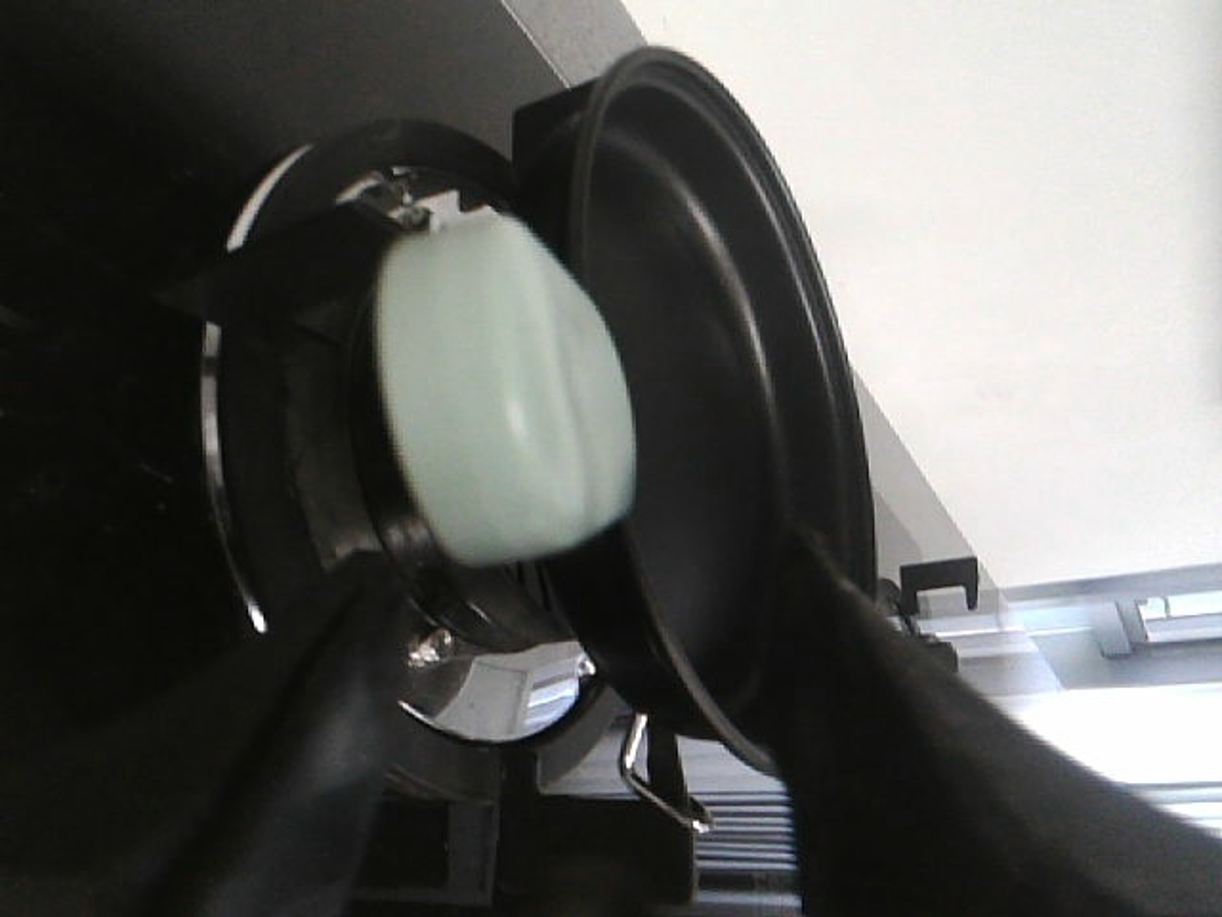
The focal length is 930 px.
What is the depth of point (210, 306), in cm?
17.2
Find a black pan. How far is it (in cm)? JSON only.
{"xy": [655, 190], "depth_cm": 25.9}
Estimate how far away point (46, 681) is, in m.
0.15
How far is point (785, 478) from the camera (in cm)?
28.9
